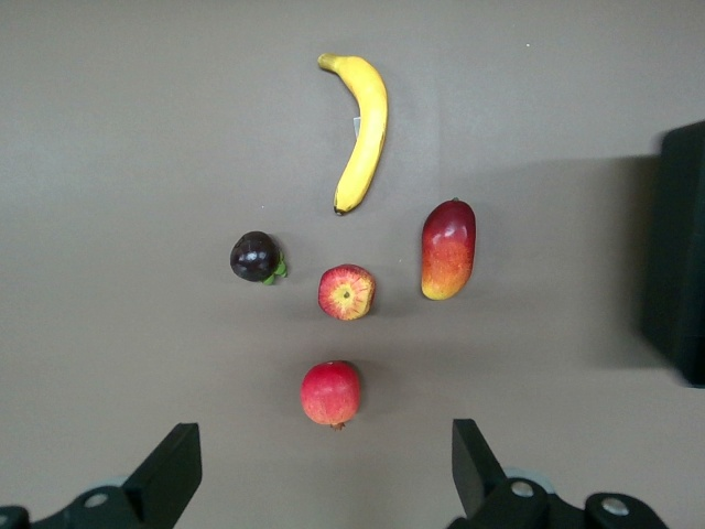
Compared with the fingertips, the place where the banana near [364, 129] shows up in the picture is higher.
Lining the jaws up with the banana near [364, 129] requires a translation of 19 millimeters to the right and 195 millimeters up.
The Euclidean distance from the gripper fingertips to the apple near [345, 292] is 339 millimeters.
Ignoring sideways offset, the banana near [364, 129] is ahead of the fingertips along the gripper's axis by 351 millimeters.
